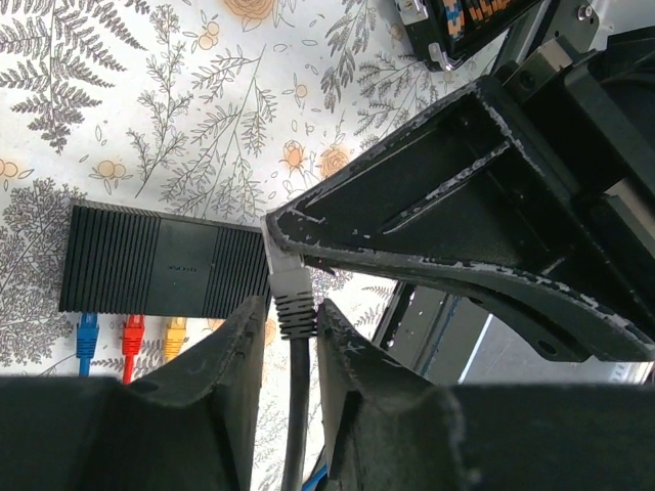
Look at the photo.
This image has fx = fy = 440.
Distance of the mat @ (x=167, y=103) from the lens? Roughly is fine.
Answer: That's 28 centimeters.
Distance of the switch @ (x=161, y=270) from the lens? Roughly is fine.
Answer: That's 27 centimeters.
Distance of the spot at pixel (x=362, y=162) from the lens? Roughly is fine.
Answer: That's 15 centimeters.
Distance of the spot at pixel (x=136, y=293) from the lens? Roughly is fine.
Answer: That's 27 centimeters.
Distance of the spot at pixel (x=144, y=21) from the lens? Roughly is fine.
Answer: That's 26 centimeters.
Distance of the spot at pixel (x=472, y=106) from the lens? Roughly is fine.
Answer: That's 15 centimeters.
